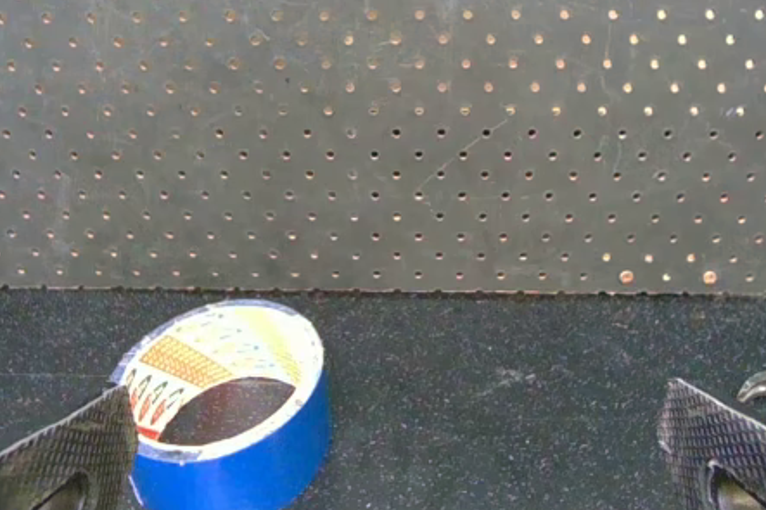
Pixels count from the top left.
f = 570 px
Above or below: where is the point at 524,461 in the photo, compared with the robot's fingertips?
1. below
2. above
1. below
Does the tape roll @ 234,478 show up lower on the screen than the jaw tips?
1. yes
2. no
1. yes
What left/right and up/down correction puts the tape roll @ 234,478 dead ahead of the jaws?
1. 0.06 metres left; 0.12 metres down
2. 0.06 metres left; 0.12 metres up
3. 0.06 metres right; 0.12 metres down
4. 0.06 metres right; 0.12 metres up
1. 0.06 metres left; 0.12 metres down
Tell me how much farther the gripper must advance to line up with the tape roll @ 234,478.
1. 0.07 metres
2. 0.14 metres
1. 0.07 metres
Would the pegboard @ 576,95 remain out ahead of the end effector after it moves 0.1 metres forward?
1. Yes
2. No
1. Yes
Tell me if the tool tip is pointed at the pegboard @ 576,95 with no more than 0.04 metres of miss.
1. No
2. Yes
1. No
